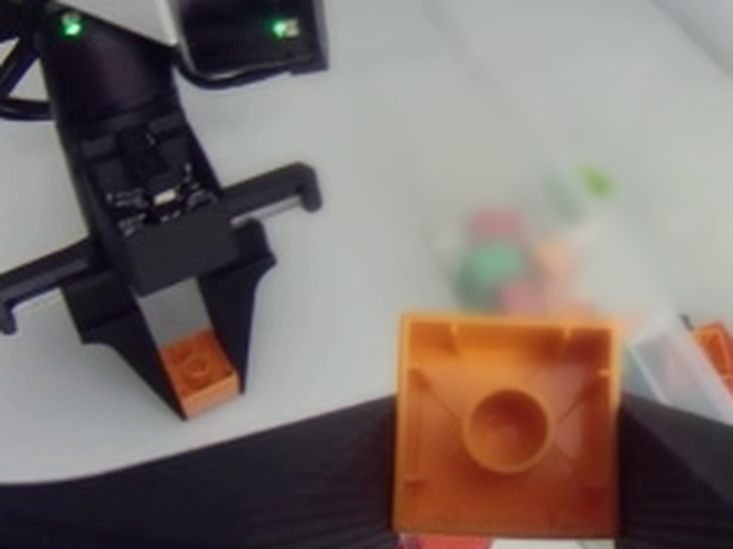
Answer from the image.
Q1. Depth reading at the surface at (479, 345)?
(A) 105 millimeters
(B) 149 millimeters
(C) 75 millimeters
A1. A

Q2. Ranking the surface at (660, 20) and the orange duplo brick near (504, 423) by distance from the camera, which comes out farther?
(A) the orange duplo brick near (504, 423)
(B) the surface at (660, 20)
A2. B

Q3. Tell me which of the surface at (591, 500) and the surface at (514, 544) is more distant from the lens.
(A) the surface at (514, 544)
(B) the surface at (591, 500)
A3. A

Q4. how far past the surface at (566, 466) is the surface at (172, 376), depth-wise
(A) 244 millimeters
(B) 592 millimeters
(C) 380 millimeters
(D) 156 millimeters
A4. A

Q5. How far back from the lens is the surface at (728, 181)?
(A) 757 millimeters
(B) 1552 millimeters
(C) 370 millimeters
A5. C

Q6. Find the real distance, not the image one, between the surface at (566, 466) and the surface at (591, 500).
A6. 6 millimeters

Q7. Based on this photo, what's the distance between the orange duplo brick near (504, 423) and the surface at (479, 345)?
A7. 13 millimeters

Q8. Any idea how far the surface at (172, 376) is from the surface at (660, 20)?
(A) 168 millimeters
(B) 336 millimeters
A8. B

